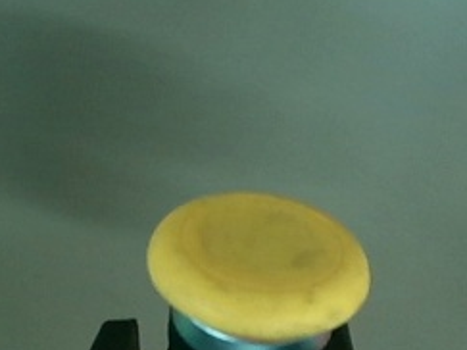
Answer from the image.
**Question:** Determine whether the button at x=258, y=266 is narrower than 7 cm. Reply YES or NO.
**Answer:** YES

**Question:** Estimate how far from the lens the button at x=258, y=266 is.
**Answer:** 129 mm

